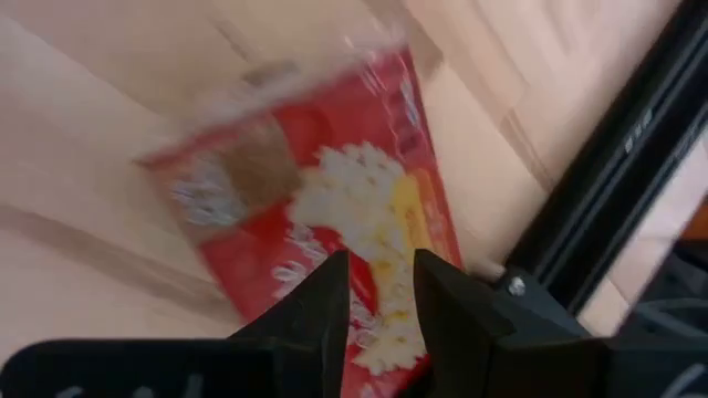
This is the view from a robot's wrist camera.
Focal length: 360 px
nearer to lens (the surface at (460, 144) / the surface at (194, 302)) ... The surface at (194, 302).
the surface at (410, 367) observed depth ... 17 cm.
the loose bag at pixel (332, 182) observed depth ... 13 cm.
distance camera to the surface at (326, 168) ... 13 cm.
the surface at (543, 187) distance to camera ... 22 cm.
